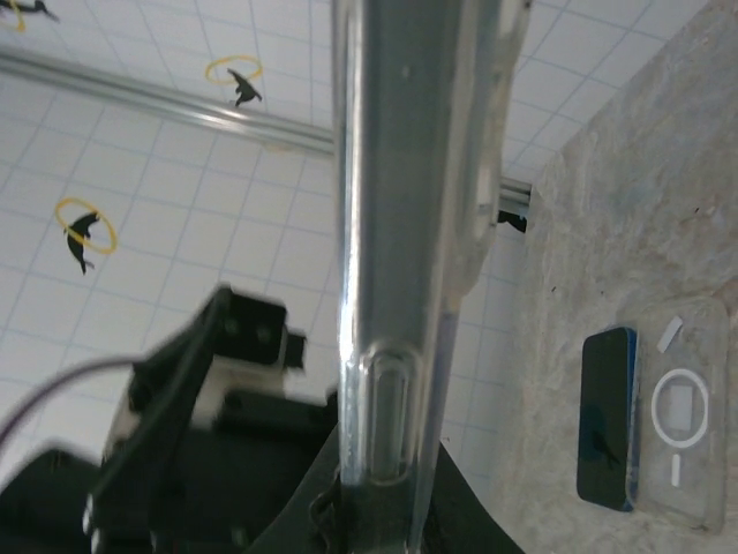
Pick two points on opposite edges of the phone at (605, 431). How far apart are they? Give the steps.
True span: about 14.6 cm
Edges: (604, 505), (608, 330)
Span in the image = sqrt((608 - 604)^2 + (505 - 330)^2) = 175 px
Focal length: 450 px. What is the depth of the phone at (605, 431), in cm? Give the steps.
Distance = focal length * true span / span in the image = 450 * 14.6 / 175 = 37.5 cm
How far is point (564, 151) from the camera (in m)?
0.631
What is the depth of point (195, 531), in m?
0.159
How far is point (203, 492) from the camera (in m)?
0.170
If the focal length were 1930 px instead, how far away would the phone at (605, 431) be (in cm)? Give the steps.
Distance = focal length * true span / span in the image = 1930 * 14.6 / 175 = 161.0 cm
